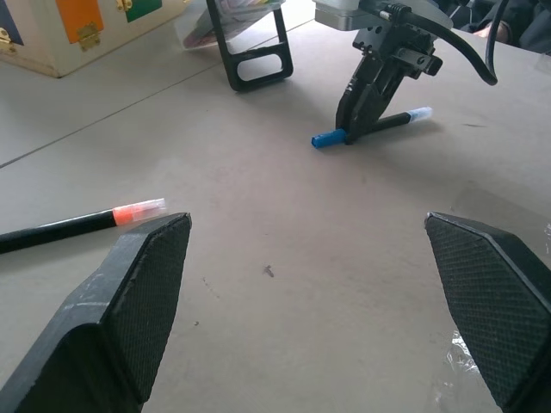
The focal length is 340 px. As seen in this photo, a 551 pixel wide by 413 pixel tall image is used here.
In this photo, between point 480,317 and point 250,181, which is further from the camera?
point 250,181

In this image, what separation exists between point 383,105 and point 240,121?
0.414 feet

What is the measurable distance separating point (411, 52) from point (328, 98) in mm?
108

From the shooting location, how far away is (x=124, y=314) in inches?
2.40

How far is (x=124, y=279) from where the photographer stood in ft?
0.208

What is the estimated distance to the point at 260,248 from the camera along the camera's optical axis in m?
0.212

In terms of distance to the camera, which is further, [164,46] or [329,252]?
[164,46]

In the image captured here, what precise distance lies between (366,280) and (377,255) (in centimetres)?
2.2

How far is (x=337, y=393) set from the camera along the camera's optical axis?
15.7cm

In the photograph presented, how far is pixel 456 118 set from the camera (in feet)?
1.157

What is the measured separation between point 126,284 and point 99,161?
21.5cm

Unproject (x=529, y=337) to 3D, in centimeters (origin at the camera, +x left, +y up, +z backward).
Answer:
(-4.6, -2.3, -6.0)

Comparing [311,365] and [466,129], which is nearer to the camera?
[311,365]

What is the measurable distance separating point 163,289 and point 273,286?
121 mm

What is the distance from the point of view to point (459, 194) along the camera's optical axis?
0.269 metres

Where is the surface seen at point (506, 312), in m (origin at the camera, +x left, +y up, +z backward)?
(-0.046, -0.021, -0.067)

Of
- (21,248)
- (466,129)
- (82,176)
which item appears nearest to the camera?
(21,248)

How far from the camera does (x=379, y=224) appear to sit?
238mm

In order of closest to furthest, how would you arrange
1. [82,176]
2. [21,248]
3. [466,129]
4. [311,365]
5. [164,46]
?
[311,365] → [21,248] → [82,176] → [466,129] → [164,46]

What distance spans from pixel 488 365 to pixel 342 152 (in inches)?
9.29

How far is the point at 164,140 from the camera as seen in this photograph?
27.6cm

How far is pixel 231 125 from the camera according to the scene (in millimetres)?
304

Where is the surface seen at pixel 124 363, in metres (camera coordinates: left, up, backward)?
(0.028, -0.028, -0.061)
